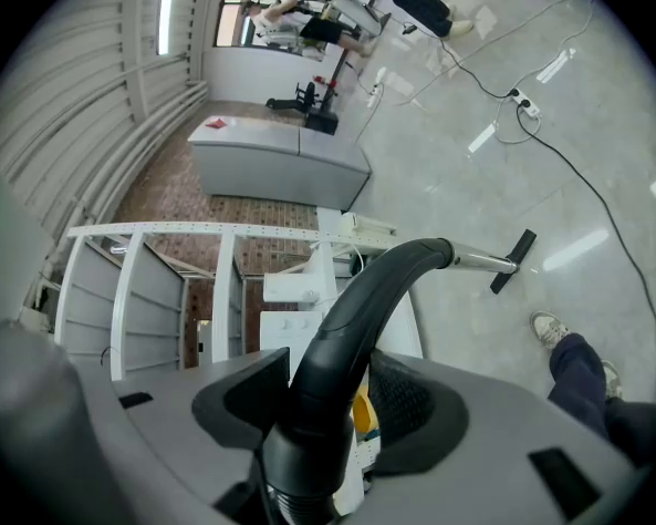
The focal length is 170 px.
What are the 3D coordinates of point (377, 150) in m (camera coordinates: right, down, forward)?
(0.447, -1.022, 1.330)

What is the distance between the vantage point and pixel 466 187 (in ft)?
2.13

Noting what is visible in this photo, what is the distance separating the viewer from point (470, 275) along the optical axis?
637 mm

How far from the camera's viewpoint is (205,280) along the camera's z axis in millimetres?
1086

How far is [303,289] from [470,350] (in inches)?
32.94

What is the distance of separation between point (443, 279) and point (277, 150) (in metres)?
1.41

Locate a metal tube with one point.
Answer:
(478, 257)

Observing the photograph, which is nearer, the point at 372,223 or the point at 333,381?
the point at 333,381

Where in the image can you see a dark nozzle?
[516, 259]

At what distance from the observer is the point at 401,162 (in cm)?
107.7

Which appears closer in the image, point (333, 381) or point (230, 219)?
point (333, 381)

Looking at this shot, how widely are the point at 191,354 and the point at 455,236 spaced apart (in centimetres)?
173.2

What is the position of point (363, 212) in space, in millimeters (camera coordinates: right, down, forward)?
(336, -481, 1543)

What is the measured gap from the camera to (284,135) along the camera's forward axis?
47.32 inches

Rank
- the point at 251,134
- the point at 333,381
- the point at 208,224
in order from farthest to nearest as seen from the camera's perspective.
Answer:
the point at 251,134 → the point at 208,224 → the point at 333,381

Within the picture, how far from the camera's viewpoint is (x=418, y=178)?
36.98 inches

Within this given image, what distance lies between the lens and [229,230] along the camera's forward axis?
24.79 inches

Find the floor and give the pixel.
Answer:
(596,127)

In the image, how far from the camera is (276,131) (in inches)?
47.05

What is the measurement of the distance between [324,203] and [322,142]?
58.9cm
